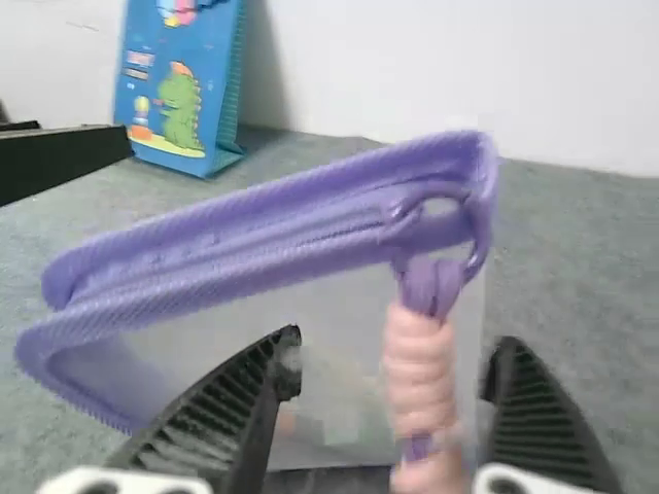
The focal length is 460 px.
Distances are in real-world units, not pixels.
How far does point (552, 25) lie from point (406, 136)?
0.190 m

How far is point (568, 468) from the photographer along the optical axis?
7.8cm

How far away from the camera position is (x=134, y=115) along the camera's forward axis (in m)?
0.602

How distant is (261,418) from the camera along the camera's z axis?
0.310 ft

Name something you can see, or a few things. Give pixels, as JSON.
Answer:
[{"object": "clear wall", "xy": [355, 340]}, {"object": "pink coiled cord", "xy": [418, 360]}]

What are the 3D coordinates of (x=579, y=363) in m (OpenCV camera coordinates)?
(0.153, 0.075, 0.299)

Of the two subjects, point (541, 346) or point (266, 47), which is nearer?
point (541, 346)

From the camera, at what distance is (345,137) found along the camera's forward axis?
59.8 cm

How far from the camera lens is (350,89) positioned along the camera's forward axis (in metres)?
0.555

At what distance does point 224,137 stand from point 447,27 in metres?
0.278

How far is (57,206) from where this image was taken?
1.869 ft

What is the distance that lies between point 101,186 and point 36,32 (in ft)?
1.472

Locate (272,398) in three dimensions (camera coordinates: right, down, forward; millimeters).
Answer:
(-15, 34, 103)

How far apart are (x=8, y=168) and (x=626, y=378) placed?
0.345 m

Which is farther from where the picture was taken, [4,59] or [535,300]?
[4,59]

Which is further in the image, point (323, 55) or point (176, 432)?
point (323, 55)

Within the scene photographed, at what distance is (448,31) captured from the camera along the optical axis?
1.514 feet

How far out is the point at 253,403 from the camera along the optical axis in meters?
0.095
